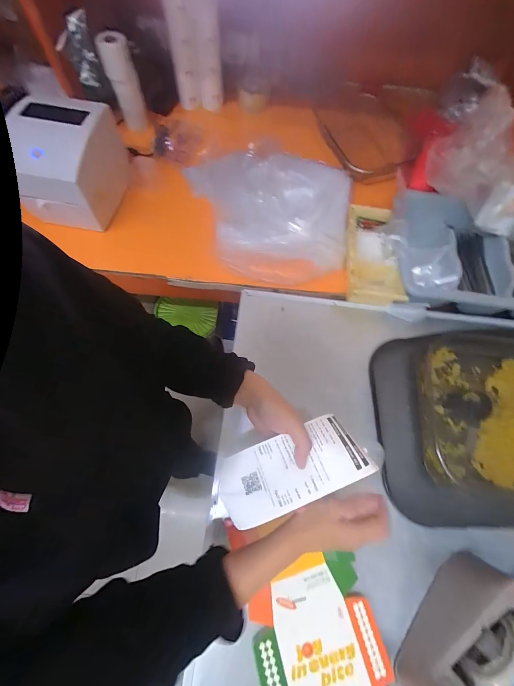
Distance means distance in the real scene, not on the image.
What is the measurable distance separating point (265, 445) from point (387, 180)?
789 millimetres

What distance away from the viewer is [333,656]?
0.390 m

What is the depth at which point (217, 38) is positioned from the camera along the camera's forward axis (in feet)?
2.350

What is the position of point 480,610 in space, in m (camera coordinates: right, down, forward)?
(0.290, 0.346, 0.370)

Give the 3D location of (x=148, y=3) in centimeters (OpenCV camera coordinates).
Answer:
(-25.8, -80.4, 67.7)

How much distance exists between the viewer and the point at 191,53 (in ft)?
2.357

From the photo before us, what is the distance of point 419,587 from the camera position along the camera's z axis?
0.426 m

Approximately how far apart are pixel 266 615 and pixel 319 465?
0.272 metres

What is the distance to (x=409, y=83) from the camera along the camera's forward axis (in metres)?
0.918

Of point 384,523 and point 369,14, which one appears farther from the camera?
point 369,14

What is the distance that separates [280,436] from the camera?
334mm

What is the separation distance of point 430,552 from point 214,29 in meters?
1.163

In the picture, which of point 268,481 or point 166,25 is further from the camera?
point 166,25

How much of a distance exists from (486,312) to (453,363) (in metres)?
0.156

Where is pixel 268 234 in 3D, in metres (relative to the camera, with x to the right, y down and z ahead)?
(0.027, -0.249, 0.652)

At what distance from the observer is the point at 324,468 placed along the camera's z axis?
0.318 meters

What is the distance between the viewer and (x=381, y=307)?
0.601 m

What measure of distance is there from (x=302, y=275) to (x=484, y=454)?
1.546 feet

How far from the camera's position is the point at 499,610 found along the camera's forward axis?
360 millimetres

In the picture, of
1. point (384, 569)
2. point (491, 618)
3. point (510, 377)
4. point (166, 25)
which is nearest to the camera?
point (491, 618)

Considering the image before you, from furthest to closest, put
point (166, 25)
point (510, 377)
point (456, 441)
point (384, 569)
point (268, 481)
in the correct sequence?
point (166, 25), point (510, 377), point (456, 441), point (384, 569), point (268, 481)

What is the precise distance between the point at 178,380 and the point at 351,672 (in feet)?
1.496

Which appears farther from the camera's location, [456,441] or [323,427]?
[456,441]
